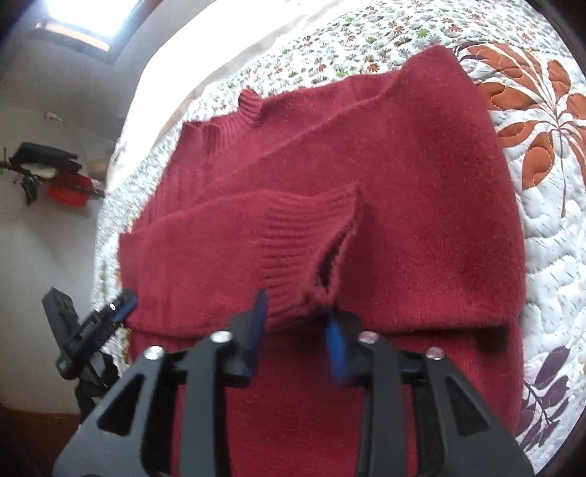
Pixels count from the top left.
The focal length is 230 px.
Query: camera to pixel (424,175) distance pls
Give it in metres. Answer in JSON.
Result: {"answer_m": 0.111}
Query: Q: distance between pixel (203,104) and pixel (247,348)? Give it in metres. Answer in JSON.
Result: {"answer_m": 0.360}
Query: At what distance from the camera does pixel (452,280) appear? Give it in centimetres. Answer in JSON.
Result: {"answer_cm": 9.3}
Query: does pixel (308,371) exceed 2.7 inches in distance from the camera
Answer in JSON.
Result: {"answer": true}
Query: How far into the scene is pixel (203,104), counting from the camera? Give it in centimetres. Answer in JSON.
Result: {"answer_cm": 29.2}
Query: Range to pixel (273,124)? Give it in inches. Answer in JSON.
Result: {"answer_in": 7.5}
